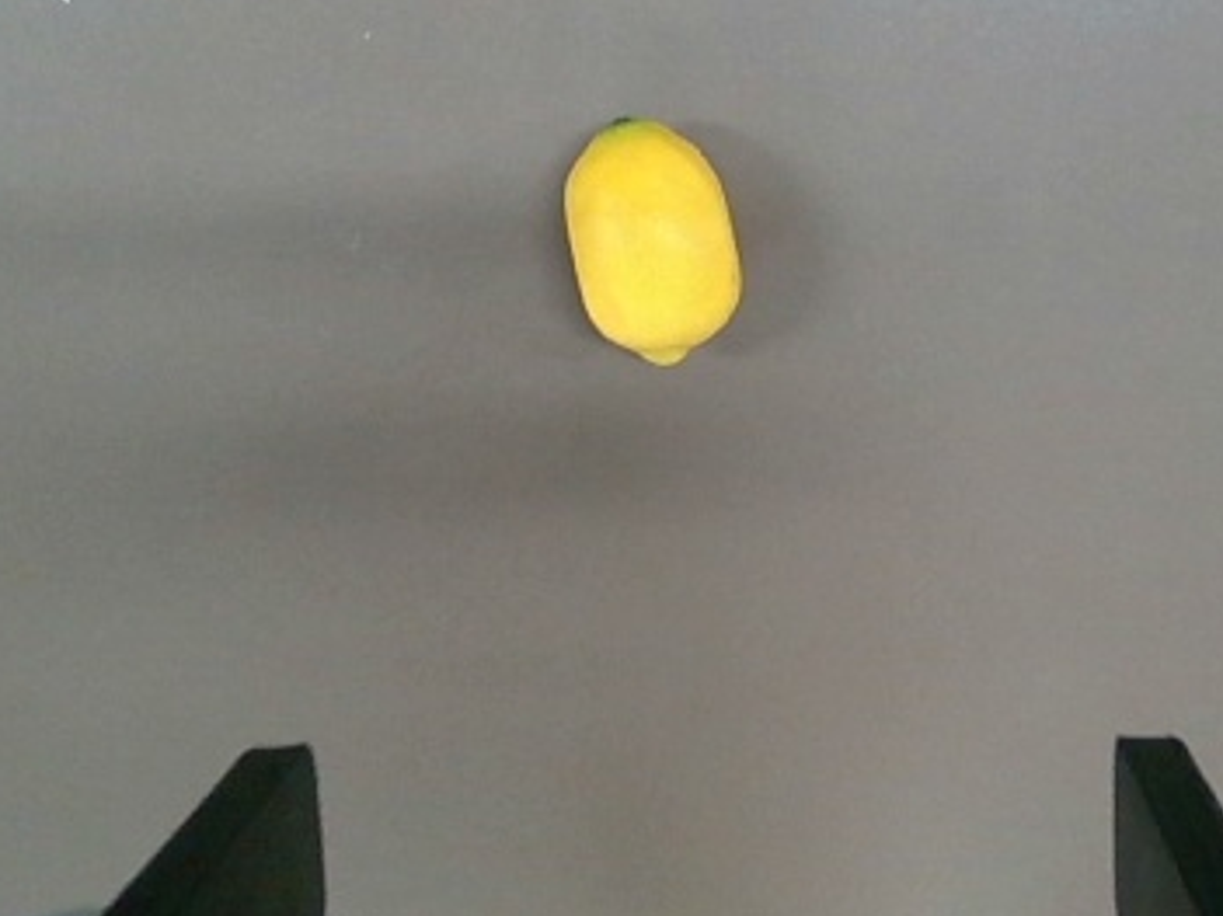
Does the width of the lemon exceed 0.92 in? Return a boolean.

True

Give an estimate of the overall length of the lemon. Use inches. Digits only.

3.5

